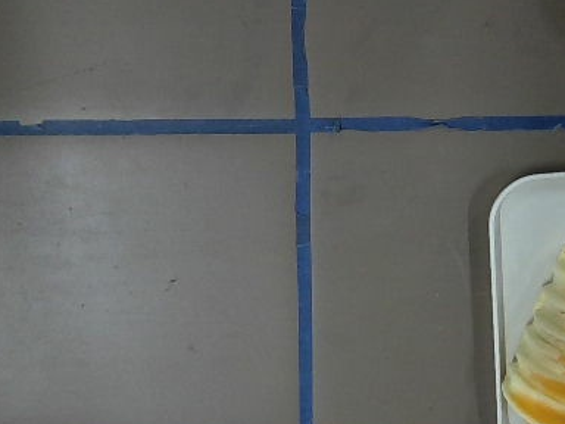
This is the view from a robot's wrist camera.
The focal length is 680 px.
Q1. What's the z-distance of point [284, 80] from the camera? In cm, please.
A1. It's roughly 46.2 cm from the lens.

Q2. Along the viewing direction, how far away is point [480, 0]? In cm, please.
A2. Approximately 44.2 cm.

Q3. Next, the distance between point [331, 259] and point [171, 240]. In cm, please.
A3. Best guess: 11.4 cm.

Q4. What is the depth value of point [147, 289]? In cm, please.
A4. Its depth is about 50.0 cm.

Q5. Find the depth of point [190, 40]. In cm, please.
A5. I'd estimate 46.1 cm.

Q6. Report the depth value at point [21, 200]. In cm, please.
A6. It's 49.1 cm away.

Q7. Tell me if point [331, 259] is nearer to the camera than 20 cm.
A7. no

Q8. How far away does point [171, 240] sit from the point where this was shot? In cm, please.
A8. Somewhere near 49.2 cm.

